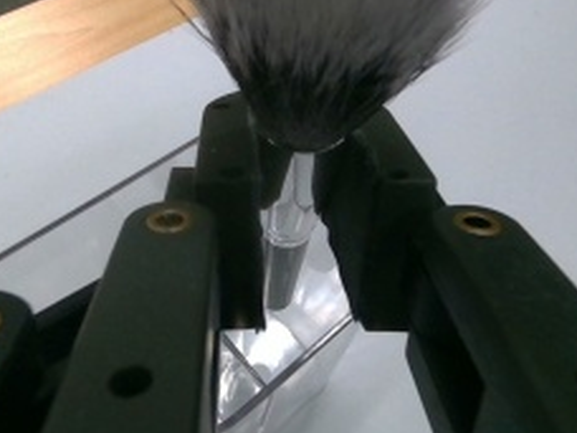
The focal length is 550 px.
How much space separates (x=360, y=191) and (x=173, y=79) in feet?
0.758

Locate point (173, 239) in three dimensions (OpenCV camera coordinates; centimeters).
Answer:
(-1.6, 0.3, 7.6)

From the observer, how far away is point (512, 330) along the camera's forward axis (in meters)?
0.062

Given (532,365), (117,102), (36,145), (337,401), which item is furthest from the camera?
(117,102)

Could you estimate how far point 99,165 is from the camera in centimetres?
26.4

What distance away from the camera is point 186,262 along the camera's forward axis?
2.84 inches

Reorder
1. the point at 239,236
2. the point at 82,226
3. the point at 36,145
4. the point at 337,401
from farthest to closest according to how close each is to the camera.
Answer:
the point at 36,145, the point at 337,401, the point at 82,226, the point at 239,236

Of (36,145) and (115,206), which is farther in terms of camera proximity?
(36,145)

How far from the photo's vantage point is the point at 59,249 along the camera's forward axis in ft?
0.444

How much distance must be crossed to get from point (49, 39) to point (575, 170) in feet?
1.047

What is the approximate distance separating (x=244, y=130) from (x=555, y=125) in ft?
0.854

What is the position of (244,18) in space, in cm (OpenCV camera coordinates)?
(-0.6, -2.8, 7.6)

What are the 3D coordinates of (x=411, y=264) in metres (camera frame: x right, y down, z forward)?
(0.020, 0.008, 0.091)

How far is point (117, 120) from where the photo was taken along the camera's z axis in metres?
0.281

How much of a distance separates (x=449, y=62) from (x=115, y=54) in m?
0.206

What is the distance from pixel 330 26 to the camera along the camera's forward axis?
75mm

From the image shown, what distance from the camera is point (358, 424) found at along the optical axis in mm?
211

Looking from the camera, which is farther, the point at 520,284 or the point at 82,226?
the point at 82,226

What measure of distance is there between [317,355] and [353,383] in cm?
8.7

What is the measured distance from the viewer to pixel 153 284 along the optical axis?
0.223 feet

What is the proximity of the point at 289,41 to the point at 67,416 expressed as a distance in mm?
54

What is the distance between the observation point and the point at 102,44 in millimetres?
342

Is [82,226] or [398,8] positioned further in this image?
[82,226]
